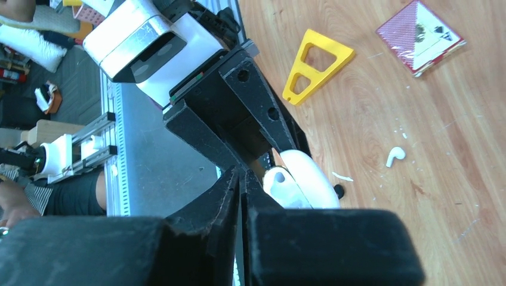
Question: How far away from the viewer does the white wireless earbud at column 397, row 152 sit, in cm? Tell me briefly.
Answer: 35.7cm from the camera.

